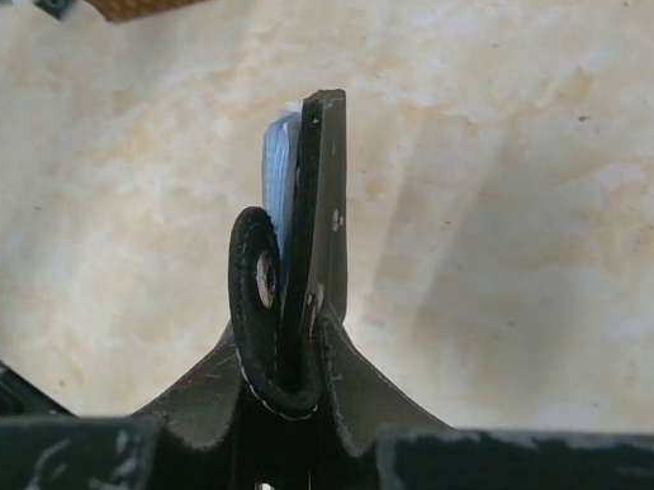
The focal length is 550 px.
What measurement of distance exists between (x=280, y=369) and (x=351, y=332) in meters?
0.20

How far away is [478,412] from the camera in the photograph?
0.850 feet

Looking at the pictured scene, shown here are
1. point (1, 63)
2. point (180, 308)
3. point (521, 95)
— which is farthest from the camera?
point (1, 63)

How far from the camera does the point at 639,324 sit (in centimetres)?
23.6

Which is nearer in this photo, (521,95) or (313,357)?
(313,357)

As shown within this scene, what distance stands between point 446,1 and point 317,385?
29.3cm

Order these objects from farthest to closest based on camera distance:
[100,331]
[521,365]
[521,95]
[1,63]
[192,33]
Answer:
[1,63] → [192,33] → [100,331] → [521,95] → [521,365]

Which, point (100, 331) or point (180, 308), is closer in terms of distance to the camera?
point (180, 308)

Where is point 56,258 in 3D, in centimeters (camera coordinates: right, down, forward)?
(-22.8, 1.2, 45.1)

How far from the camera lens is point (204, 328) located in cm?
35.4

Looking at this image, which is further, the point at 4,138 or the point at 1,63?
the point at 1,63

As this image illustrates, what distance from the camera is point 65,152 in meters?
0.48

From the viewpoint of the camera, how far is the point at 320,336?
0.11 meters

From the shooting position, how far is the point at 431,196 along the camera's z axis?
29.6 cm

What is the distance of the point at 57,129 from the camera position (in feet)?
1.63

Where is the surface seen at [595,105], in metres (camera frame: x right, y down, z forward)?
(0.128, -0.067, 0.265)

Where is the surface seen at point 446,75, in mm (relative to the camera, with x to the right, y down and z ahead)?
(67, -96, 309)

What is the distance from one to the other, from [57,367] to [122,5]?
0.992 ft

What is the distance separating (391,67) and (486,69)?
0.06m

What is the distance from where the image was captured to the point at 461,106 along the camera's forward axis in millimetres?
300

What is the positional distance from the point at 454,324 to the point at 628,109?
13.0cm

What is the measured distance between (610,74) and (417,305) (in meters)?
0.15

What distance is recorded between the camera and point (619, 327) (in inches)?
9.42
